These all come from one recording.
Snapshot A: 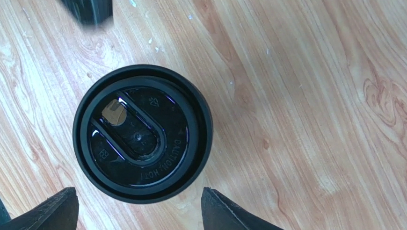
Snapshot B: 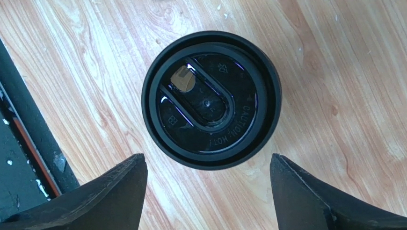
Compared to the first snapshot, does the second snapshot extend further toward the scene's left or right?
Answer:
Left.
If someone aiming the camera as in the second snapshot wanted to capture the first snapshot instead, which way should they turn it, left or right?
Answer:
Right.
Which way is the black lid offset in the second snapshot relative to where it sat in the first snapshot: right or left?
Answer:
Right.
